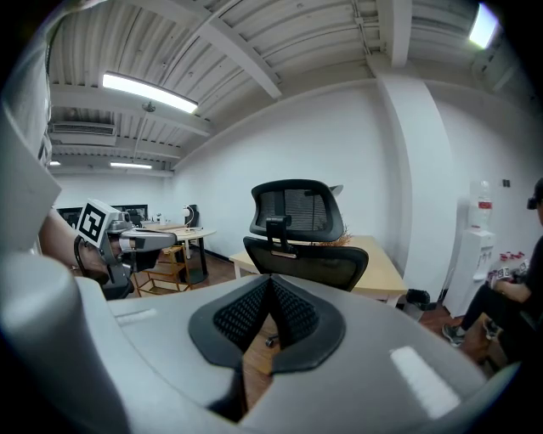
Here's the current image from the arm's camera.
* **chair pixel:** [298, 237]
